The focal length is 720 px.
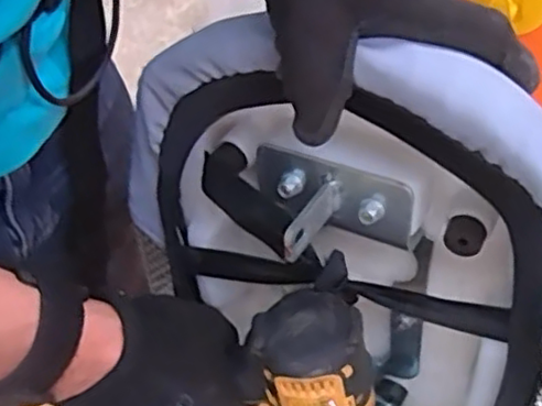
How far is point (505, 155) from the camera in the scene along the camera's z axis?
0.303 meters

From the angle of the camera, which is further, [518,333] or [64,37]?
[64,37]

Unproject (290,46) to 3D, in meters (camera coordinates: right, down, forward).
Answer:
(0.009, -0.069, 0.320)

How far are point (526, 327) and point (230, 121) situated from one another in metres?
0.203

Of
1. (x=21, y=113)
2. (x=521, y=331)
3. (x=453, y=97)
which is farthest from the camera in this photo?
(x=21, y=113)

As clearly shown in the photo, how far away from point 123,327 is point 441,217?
0.177m

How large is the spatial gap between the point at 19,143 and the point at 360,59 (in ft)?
0.744

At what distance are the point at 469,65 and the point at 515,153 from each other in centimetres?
5.1

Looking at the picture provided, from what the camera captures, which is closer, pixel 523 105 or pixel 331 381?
pixel 523 105

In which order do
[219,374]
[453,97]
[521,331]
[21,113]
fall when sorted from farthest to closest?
[21,113], [219,374], [521,331], [453,97]

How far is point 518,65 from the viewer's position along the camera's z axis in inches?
13.46

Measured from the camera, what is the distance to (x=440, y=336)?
449mm

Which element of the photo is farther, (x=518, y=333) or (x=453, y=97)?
(x=518, y=333)

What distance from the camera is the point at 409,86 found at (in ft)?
1.028

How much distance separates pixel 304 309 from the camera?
1.277 ft

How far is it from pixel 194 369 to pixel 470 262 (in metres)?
0.163

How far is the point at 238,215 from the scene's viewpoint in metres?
0.417

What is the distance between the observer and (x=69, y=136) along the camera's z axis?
0.503 m

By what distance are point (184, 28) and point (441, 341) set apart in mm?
1743

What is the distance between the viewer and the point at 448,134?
1.023ft

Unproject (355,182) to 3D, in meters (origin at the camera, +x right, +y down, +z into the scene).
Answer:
(0.045, -0.011, 0.380)

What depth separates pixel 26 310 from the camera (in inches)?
12.77

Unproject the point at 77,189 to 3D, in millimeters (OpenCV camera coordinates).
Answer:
(-141, -9, 530)
